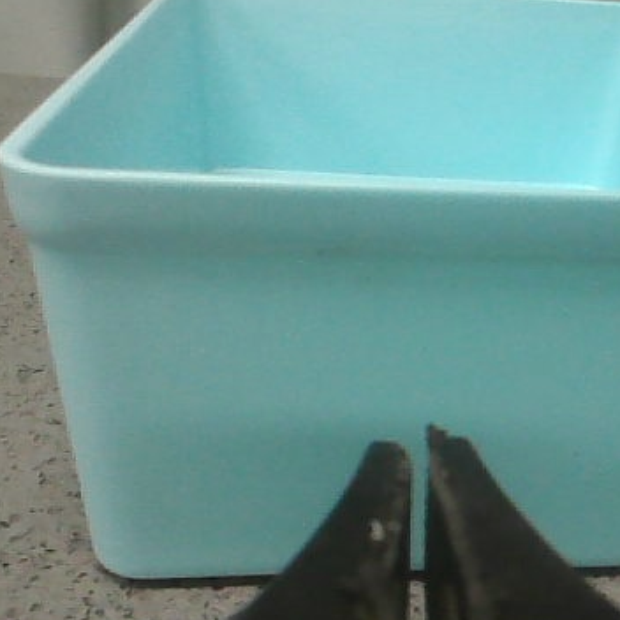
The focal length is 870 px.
gripper-frame vertical shift to the box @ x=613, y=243	Up 2 cm
the box sideways distance from gripper	Right 4 cm
gripper advance to level with the box	6 cm
